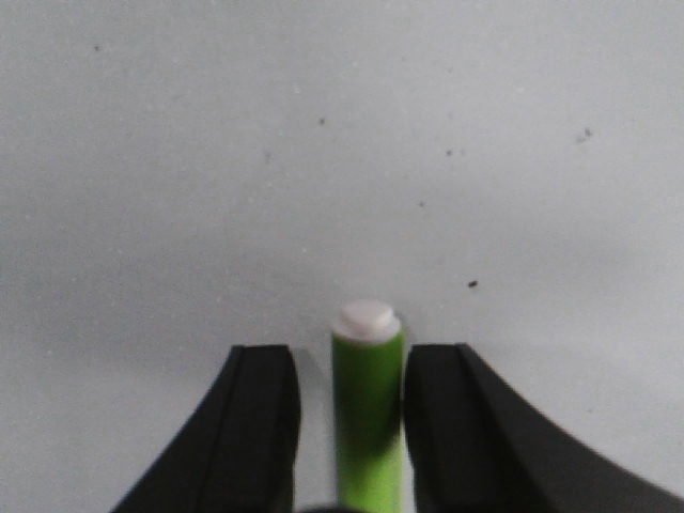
**Question:** depth of the surface at column 172, row 140
**Answer:** It's roughly 113 millimeters from the lens.

**Question:** Report the depth value at the surface at column 622, row 63.
**Answer:** It's 110 millimeters away.

**Question:** Estimate depth: the surface at column 537, row 165.
**Answer:** Close to 114 millimeters.

**Question:** Which is farther out, the surface at column 198, row 477 or the surface at column 487, row 222?
**Answer:** The surface at column 487, row 222 is the farther one.

**Question:** Give me the range from the camera to the surface at column 385, row 92.
**Answer:** That's 111 millimeters.

